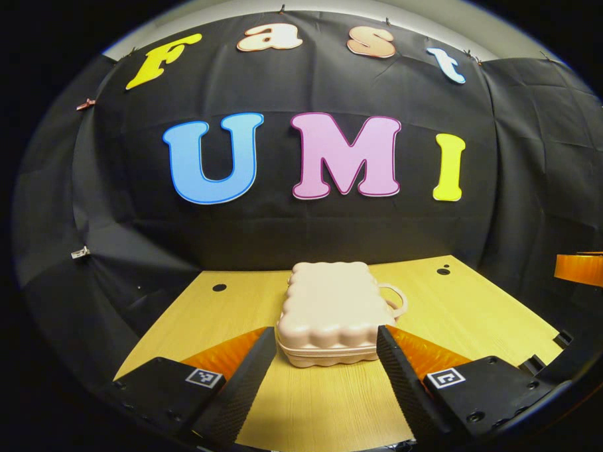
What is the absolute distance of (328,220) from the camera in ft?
2.311

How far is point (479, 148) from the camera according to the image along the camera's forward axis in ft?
1.919

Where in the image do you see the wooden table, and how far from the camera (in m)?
(487,307), 0.459 m

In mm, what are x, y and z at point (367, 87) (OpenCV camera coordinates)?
(198, -518, 529)

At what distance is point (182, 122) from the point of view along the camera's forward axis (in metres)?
0.548

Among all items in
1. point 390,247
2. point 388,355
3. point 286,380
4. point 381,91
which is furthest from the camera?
point 390,247

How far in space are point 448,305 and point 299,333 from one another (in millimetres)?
518

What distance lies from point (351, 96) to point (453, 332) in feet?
2.836

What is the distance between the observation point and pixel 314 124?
1.884ft

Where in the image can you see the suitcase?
(334, 314)

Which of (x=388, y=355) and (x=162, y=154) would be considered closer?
(x=388, y=355)

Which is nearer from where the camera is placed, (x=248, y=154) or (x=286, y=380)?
(x=286, y=380)

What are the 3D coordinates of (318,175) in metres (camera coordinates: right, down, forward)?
(0.048, -0.177, 0.634)

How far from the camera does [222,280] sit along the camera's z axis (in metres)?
0.783

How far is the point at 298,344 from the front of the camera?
34.2 centimetres

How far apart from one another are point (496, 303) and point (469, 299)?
12.2cm

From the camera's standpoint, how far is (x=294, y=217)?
0.699m

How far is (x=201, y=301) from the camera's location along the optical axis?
65.6cm

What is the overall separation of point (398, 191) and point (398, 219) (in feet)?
0.378
